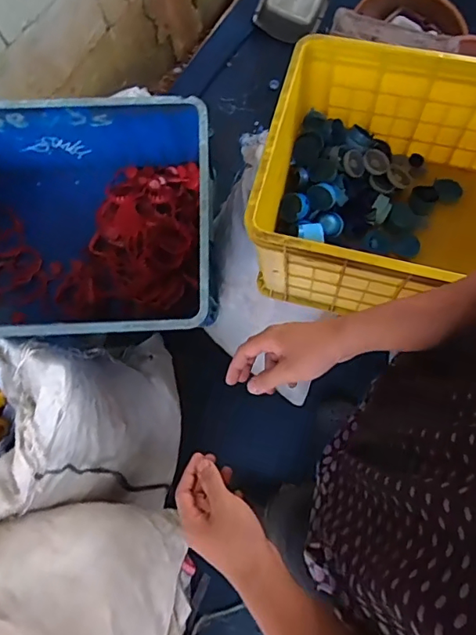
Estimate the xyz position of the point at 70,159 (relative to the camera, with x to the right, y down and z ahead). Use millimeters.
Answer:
(-420, -409, 1210)

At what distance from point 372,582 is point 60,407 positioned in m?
0.588

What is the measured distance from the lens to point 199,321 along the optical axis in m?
0.878

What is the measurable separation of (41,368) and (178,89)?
3.798ft

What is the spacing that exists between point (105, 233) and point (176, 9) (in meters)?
0.946

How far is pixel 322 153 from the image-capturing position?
3.237 feet

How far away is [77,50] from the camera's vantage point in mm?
1283

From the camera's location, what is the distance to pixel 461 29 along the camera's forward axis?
1.654m

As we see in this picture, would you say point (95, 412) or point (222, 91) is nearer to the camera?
point (95, 412)

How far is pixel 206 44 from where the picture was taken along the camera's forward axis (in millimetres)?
1656

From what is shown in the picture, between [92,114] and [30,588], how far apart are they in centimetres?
80.0

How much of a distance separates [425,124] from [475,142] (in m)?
0.113

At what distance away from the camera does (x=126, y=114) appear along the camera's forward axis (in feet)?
2.987

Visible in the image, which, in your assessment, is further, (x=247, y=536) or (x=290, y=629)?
(x=247, y=536)

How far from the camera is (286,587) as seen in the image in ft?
1.640

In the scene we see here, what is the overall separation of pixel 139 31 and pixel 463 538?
1.609 m

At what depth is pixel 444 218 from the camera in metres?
1.047

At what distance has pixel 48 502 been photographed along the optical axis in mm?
991

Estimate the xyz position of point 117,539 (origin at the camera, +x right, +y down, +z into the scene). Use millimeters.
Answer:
(-220, 393, 1015)

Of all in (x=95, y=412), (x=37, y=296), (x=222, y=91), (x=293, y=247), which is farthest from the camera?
(x=222, y=91)

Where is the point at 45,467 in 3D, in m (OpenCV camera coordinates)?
(-0.301, 0.222, 0.848)

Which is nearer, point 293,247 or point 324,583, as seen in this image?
point 324,583

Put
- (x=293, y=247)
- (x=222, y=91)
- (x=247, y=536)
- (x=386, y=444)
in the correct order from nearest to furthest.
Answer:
1. (x=386, y=444)
2. (x=247, y=536)
3. (x=293, y=247)
4. (x=222, y=91)
